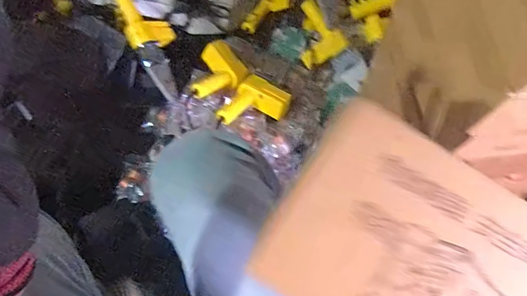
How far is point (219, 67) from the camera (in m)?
0.833
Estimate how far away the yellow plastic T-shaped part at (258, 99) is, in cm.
83.2
